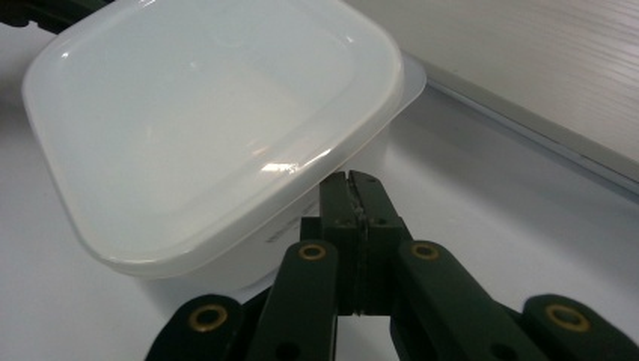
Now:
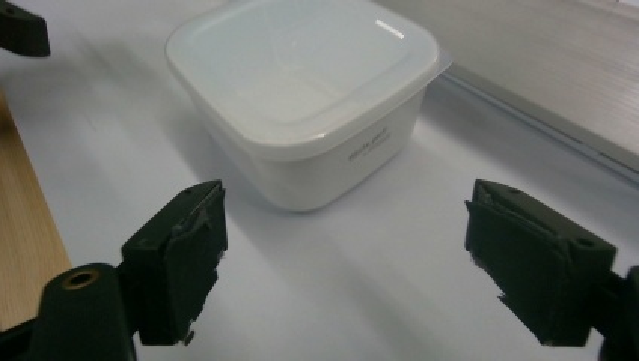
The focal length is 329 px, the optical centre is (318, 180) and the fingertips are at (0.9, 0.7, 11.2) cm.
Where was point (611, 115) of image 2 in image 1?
[595, 99]
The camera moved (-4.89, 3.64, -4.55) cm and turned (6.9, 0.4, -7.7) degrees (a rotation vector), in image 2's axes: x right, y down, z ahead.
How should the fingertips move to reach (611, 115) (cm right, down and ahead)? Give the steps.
In image 1: (595, 99)
Lens distortion: small
Without the rotation = (595, 99) rotated by (-6.9, -0.4, 7.7) degrees = (592, 177)
Shift in y = 177 − 115 = 62 px
Pixels from centre = 177 − 180 = -3 px
Depth = (focal length × move down − pixels from centre × move ahead) / shift = (329 × 3.64 − (-3) × (-4.55)) / 62 = (1197.56 − 13.65) / 62 = 1183.91 / 62 = 19.1 cm
Right of the camera = (x − centre x) × depth / focal length = (611 − 318) × 19.1 / 329 = 17.0 cm
Down from the camera = (y − centre y) × depth / focal length = (115 − 180) × 19.1 / 329 = -3.8 cm
From the fingertips = (right, down, depth) − fingertips = (17.0, -3.8, 19.1) − (0.9, 0.7, 11.2) = (16.1, -4.5, 7.9) cm
Between the fingers? no
